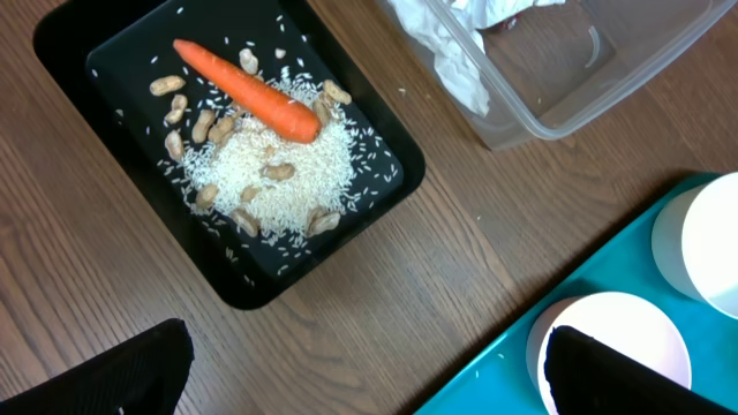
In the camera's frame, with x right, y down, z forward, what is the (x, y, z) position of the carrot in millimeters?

(-62, -70, 287)

